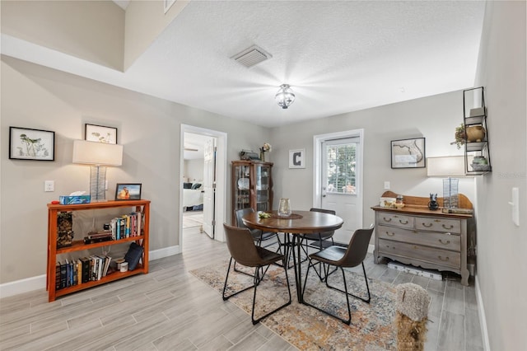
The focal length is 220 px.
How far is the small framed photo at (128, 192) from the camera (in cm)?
309.2
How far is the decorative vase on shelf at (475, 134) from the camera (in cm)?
161.8
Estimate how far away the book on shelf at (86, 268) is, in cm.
256.1
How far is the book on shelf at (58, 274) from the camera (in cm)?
237.1
